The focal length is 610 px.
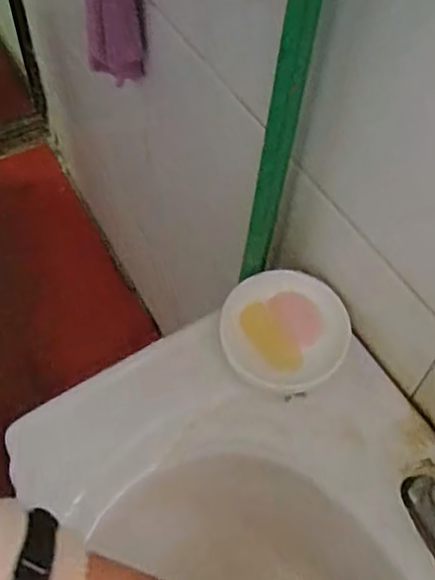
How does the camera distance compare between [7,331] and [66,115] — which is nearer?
[7,331]

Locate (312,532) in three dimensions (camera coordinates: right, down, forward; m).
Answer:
(0.090, 0.224, 0.615)

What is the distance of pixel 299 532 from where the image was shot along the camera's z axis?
61.8cm

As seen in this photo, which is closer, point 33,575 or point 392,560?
point 33,575

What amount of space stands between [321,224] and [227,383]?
18.1 cm

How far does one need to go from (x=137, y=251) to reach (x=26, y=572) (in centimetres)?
159.0

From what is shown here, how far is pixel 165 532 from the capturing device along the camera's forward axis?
0.633 metres

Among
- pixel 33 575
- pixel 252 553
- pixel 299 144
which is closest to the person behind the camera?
pixel 33 575

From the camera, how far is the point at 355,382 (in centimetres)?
60.3

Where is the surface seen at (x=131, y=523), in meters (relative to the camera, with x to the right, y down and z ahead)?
(-0.081, 0.217, 0.627)

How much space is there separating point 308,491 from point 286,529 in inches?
1.83

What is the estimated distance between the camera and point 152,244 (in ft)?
6.246

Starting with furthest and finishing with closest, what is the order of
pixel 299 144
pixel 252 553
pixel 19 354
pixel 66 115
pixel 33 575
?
pixel 66 115, pixel 19 354, pixel 252 553, pixel 299 144, pixel 33 575

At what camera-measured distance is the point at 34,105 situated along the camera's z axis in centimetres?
188.8

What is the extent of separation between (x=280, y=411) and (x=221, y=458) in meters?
0.070

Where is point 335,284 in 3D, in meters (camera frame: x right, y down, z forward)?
(0.122, -0.007, 0.635)

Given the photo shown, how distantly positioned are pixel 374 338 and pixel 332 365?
2.31 inches

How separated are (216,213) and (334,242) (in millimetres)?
1193

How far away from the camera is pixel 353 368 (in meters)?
0.605

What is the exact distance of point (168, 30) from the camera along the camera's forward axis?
84.8 centimetres

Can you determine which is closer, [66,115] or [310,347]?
[310,347]

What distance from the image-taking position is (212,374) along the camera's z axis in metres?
0.625

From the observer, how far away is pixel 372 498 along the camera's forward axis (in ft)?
1.937
